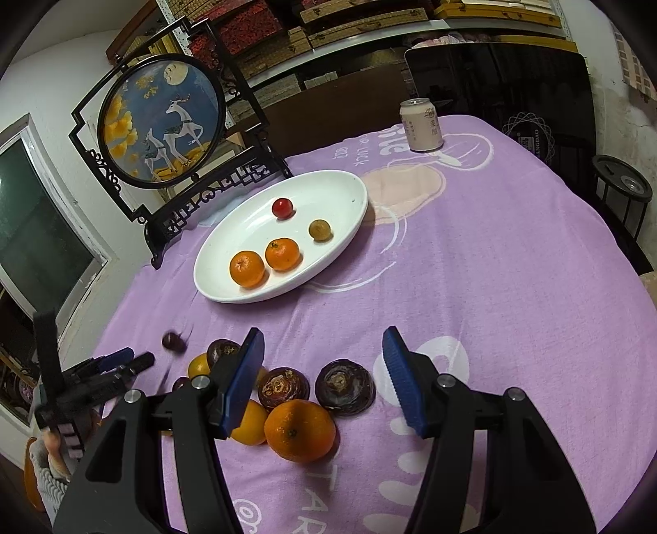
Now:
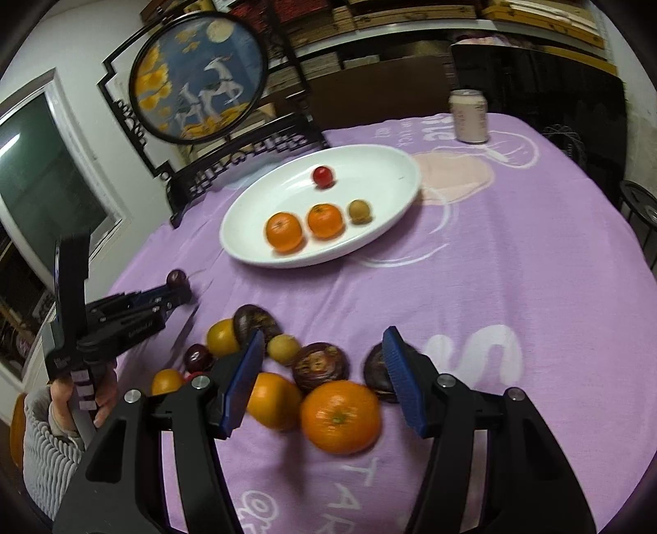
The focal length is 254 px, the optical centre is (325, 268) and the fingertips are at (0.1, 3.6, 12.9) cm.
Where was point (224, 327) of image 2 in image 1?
[202, 360]
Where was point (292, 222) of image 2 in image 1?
[252, 259]
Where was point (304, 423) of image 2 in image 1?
[267, 437]
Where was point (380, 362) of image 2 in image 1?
[329, 381]
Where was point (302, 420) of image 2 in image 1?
[266, 434]
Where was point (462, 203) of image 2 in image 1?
[412, 217]
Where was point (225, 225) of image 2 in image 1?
[197, 267]
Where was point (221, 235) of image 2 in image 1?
[194, 277]
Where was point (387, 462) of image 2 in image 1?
[346, 469]
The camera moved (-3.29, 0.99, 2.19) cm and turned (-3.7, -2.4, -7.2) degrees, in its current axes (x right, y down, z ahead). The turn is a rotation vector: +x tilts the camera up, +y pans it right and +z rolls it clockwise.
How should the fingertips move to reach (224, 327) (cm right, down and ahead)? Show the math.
Same point in image 1: (202, 360)
Lens distortion: too large to triangulate
Depth by eye ≈ 18.9 cm
Right of the camera ≈ -8.1 cm
Down from the camera ≈ 4.8 cm
Offset = (right, down, depth) - fingertips = (-8.1, 4.8, 18.9) - (0.1, 3.6, 12.9) = (-8.2, 1.2, 6.0) cm
Between the fingers? no
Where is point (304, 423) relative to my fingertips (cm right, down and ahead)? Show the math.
Same point in image 1: (267, 437)
Lens distortion: too large to triangulate
Depth by eye ≈ 12.0 cm
Right of the camera ≈ -1.1 cm
Down from the camera ≈ 8.5 cm
Offset = (right, down, depth) - fingertips = (-1.1, 8.5, 12.0) - (0.1, 3.6, 12.9) = (-1.2, 4.9, -0.9) cm
Between the fingers? no
